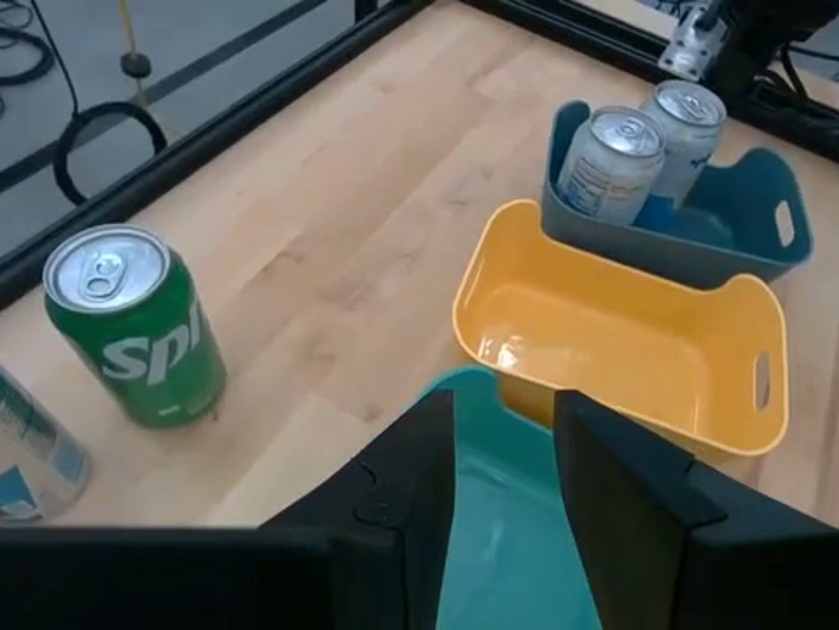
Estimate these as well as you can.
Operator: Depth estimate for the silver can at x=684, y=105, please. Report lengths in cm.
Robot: Estimated at 42.8 cm.
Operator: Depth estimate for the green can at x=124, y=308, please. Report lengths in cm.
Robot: Estimated at 26.1 cm.
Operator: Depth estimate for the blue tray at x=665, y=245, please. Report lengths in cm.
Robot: Estimated at 41.3 cm.
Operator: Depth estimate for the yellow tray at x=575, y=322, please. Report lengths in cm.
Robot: Estimated at 44.9 cm.
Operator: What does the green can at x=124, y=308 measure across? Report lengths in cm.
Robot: That'd be about 6.5 cm.
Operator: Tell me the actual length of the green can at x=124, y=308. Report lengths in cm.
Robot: My estimate is 12.9 cm.
